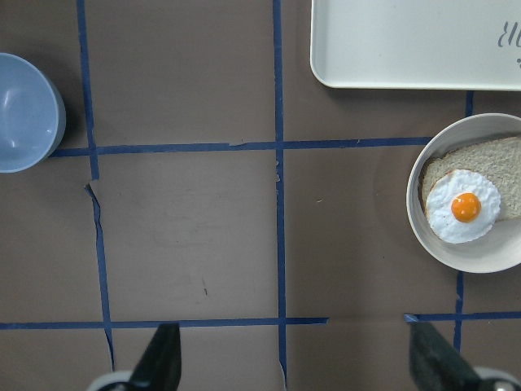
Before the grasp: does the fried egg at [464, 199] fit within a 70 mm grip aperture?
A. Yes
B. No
B

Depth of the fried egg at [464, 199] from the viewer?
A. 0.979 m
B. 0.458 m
B

